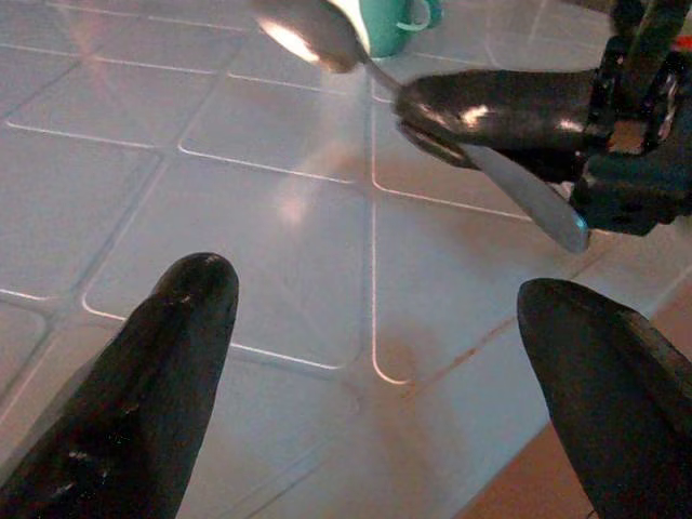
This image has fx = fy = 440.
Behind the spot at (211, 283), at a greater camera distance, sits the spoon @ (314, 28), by 11 cm.
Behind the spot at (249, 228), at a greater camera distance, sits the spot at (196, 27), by 19 cm.
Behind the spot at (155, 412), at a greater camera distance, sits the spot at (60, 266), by 11 cm.
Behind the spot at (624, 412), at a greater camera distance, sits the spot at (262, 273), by 11 cm.
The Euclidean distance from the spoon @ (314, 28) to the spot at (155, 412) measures 18 cm.
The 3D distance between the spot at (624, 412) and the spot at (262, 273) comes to 13 cm.
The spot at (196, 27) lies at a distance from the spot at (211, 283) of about 38 cm.
